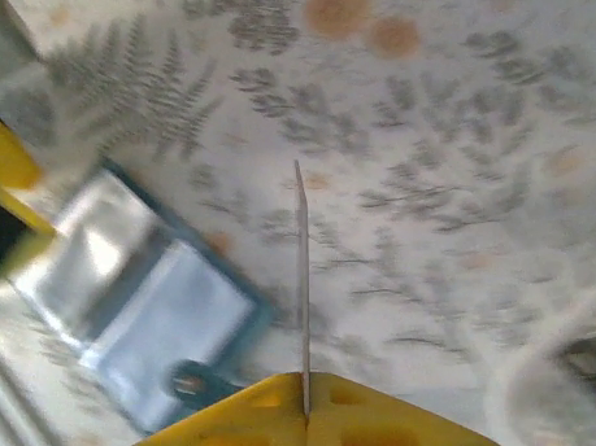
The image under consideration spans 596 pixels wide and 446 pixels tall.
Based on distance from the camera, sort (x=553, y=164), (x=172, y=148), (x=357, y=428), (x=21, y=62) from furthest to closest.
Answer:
1. (x=172, y=148)
2. (x=553, y=164)
3. (x=21, y=62)
4. (x=357, y=428)

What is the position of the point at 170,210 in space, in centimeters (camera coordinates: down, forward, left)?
(-0.8, 31.6, 7.9)

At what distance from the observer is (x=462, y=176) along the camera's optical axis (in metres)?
0.271

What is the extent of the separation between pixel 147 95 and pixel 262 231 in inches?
5.05

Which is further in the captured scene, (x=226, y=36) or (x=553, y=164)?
(x=226, y=36)

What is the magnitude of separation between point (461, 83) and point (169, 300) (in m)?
0.207

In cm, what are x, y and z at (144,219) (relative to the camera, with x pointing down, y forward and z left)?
(-0.2, 31.0, 9.4)

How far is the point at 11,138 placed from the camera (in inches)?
12.12

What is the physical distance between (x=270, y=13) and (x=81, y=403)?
0.270m

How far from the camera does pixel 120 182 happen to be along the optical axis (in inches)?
12.78

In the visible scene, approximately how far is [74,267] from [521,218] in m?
0.262

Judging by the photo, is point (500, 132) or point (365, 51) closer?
point (500, 132)

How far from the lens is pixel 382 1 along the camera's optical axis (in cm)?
30.4

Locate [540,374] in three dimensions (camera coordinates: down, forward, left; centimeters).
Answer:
(7.2, 24.3, -11.6)

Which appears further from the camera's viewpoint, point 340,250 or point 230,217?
point 230,217

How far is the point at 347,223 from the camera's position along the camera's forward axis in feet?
0.932

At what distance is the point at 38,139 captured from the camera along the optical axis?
0.356 metres

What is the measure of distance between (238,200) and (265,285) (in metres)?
0.054

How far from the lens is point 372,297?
0.273 metres

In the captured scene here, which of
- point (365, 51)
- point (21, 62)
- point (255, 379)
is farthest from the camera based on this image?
point (365, 51)

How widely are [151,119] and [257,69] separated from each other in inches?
3.10

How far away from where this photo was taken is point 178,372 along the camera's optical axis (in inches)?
10.37

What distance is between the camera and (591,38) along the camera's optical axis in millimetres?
267
